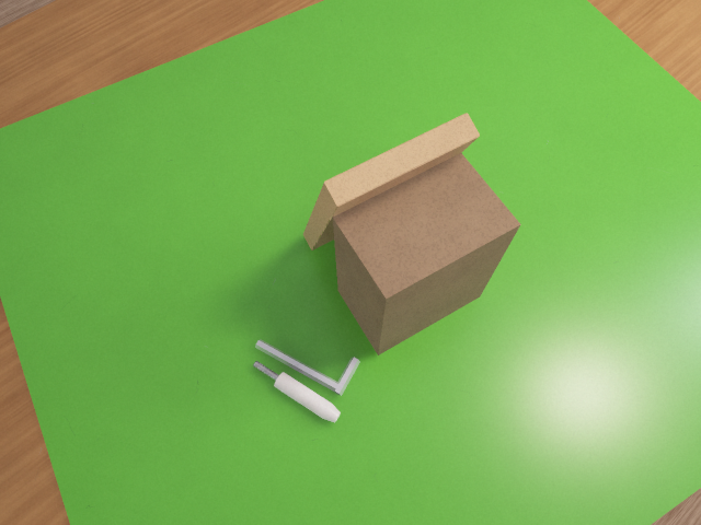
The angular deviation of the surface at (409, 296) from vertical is 0 deg.
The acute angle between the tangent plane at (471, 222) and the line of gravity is 90 deg.
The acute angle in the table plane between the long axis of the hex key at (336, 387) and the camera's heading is 60 deg.
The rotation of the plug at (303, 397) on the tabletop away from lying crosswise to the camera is 32 deg.
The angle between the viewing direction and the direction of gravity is 26 deg.
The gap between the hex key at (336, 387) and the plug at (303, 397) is 0.5 cm.
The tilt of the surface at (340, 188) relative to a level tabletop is 20 deg.
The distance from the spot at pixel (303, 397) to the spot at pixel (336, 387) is 2.0 cm.
